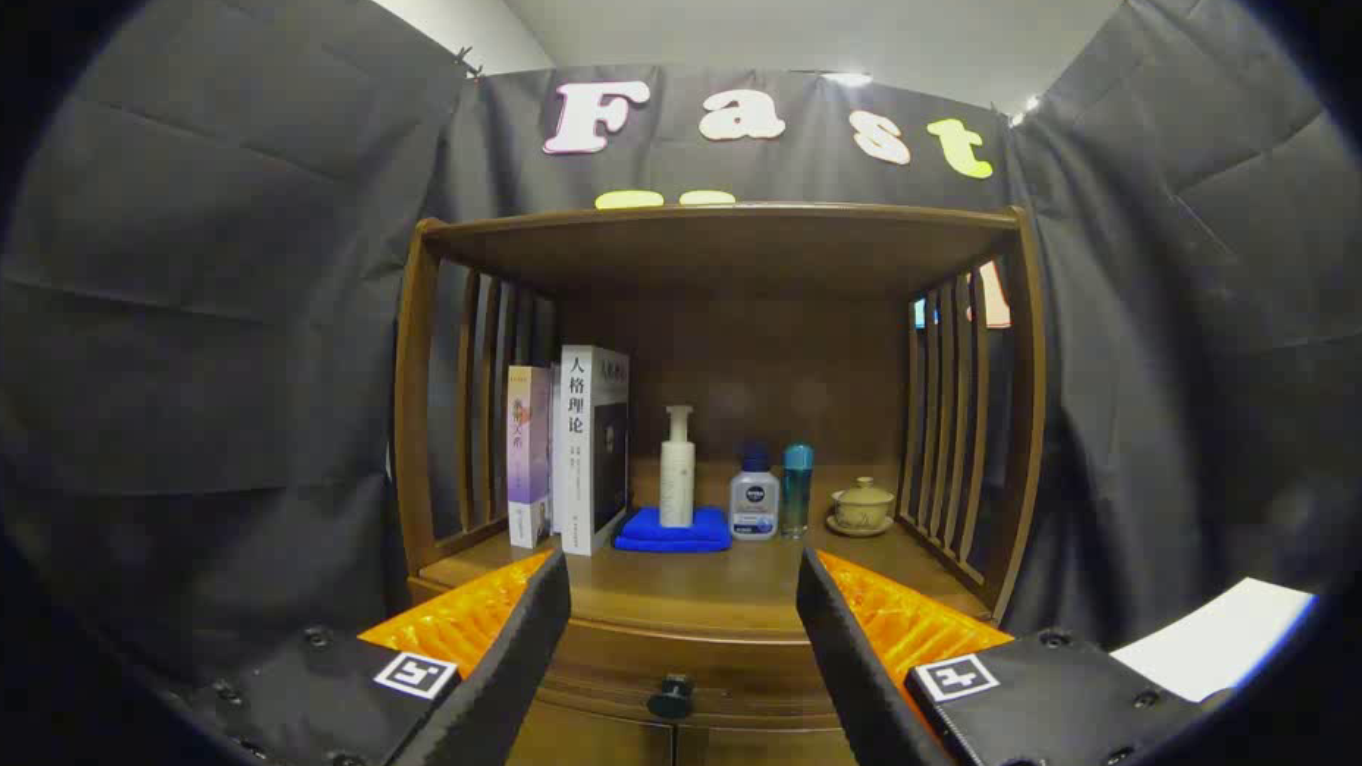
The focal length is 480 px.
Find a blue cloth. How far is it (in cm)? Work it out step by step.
Pixel: (643, 536)
Endpoints: (621, 529), (727, 529)
Span in the image = 727 - 621 = 106 px
Physical span ~ 12.5 cm
Depth = focal length * physical span / span in the image = 480 * 12.5 / 106 = 56.6 cm
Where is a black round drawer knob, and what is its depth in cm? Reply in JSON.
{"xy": [668, 705], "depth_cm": 30.4}
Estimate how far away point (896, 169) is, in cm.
113.4
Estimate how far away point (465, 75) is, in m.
1.08
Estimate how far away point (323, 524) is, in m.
0.66
